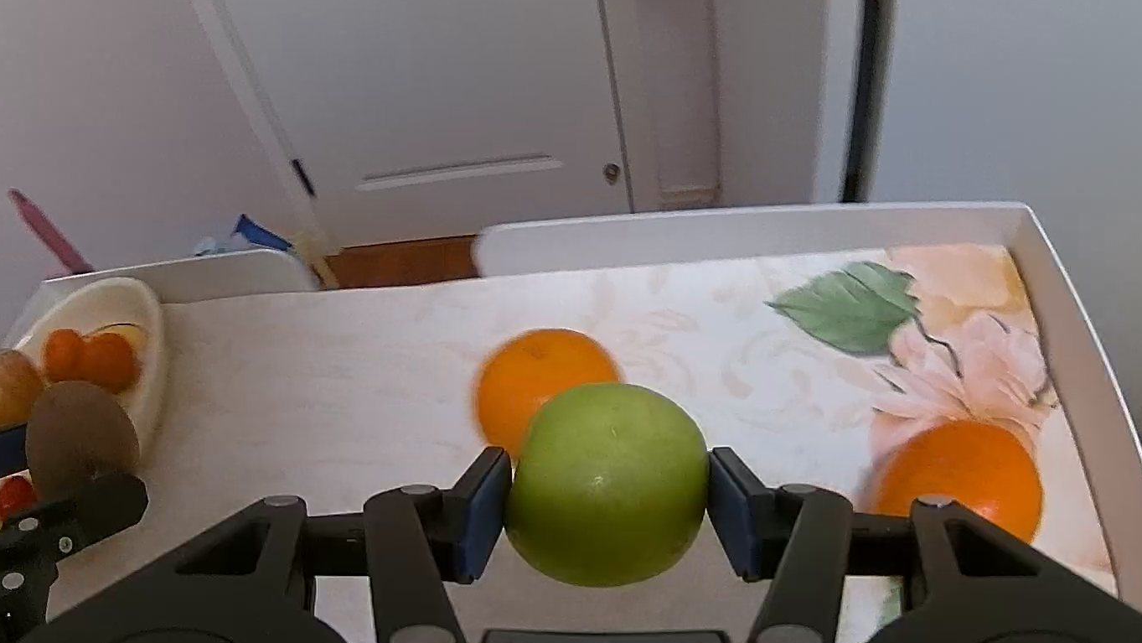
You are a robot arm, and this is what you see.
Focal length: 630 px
Quick one: the green apple narrower than 0.025 meters? Reply YES or NO. Answer: NO
With the green apple as the fixed target, is the tangerine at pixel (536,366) moved down or up in the image? Answer: down
The tangerine is fixed. To meet it, should the green apple go farther from the camera or closer to the camera? Reply with one of those two words. Answer: farther
